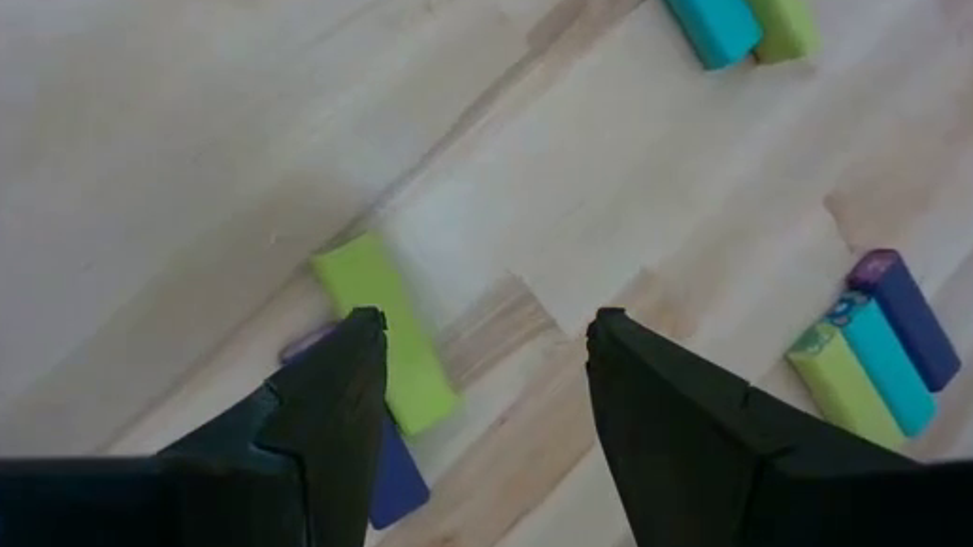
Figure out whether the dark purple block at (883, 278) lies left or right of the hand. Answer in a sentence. To reach the dark purple block at (883, 278), the hand has to go right.
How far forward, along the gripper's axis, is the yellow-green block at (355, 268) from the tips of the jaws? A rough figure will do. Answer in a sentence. Depth-wise, along the approach, the yellow-green block at (355, 268) lies in front of the fingers by 0.10 m.
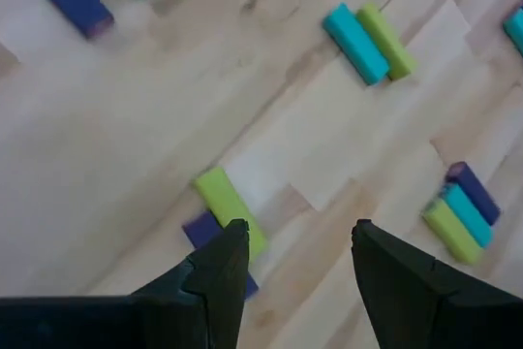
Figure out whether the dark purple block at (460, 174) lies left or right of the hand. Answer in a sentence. To reach the dark purple block at (460, 174), the hand has to go right.
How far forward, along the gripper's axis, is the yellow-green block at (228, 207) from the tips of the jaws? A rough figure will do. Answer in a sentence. Depth-wise, along the approach, the yellow-green block at (228, 207) lies in front of the fingers by 0.13 m.
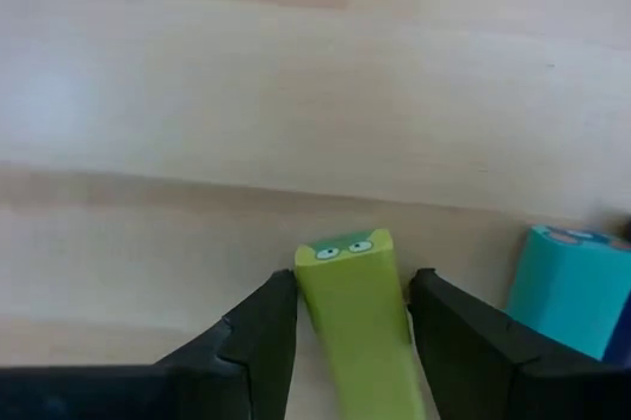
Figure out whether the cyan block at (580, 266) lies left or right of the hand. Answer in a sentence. To reach the cyan block at (580, 266), the hand has to go right.
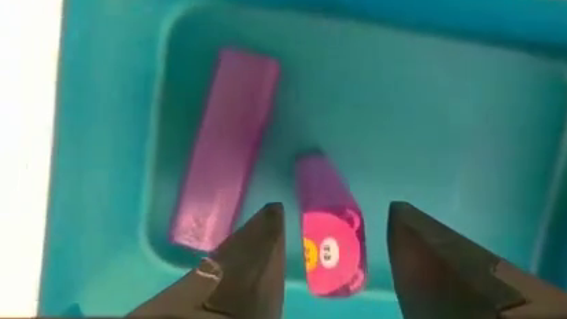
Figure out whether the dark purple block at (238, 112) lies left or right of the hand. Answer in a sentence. To reach the dark purple block at (238, 112), the hand has to go left.
